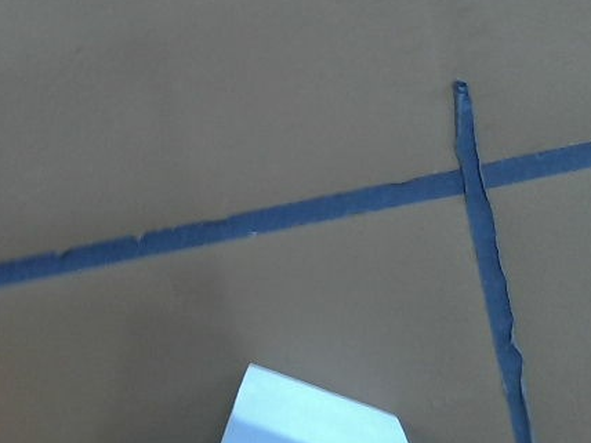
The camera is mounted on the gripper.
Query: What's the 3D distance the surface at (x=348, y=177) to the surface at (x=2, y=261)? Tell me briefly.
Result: About 14.2 cm.
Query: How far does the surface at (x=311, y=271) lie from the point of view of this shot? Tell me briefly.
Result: 25.2 cm.
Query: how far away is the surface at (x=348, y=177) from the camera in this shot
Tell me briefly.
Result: Depth: 25.2 cm.
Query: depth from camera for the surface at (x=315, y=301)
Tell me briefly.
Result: Somewhere near 25.3 cm.
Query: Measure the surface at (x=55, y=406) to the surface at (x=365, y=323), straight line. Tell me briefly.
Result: The distance is about 12.7 cm.
